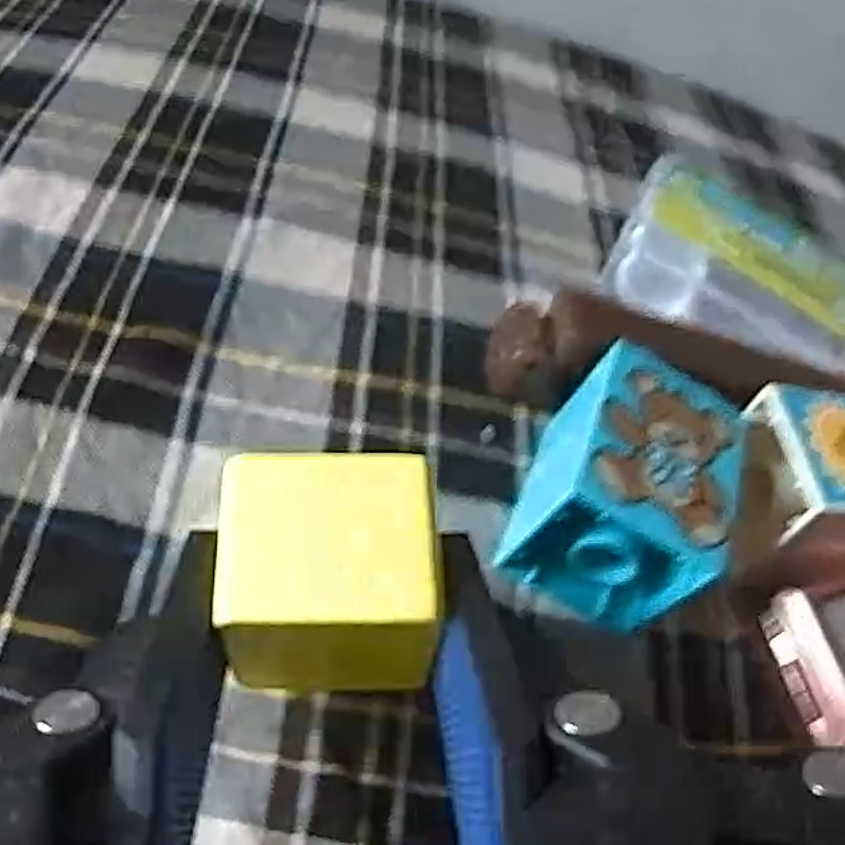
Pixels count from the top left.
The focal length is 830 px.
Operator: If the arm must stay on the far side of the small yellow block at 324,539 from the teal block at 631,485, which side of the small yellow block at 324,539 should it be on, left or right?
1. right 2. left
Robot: 2. left
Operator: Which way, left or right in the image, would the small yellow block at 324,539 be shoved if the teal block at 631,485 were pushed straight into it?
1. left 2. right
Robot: 1. left
